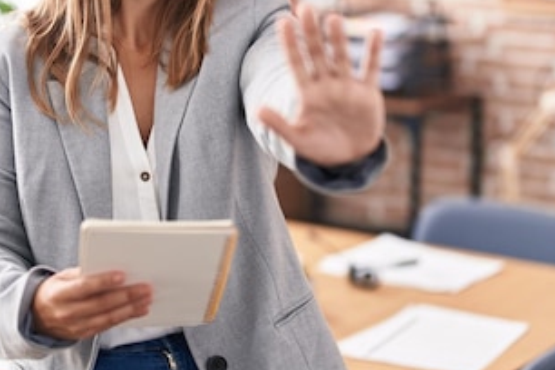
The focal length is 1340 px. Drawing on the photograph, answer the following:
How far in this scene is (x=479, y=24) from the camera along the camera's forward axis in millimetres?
5365

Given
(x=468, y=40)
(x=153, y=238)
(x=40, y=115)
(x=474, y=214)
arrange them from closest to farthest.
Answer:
(x=153, y=238) < (x=40, y=115) < (x=474, y=214) < (x=468, y=40)

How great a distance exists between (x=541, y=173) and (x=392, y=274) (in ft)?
6.85

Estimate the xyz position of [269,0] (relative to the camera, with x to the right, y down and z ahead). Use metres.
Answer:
(-0.01, -0.28, 2.02)

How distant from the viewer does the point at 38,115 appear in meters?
1.92

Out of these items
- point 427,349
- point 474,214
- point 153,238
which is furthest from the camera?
point 474,214

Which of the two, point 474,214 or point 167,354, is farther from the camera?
point 474,214

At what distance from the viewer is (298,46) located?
163 cm

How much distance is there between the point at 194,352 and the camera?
1.93m

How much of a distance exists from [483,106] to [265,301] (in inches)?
142

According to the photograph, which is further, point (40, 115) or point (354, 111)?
point (40, 115)

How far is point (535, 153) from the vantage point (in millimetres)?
5343

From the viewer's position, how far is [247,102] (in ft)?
6.18

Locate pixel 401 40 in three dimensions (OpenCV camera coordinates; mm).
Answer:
(475, -552, 5142)

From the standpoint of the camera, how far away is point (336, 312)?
10.2ft

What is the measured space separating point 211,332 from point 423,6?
3.75 metres

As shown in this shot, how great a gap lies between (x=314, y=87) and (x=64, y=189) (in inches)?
18.3

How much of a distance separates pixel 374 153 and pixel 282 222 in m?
0.35

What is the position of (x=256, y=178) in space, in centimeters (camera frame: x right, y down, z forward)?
(-3, -1, 195)

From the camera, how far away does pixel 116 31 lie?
2.03 m

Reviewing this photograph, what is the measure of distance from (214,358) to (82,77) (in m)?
0.45

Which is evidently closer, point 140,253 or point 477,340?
point 140,253

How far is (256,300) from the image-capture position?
76.2 inches
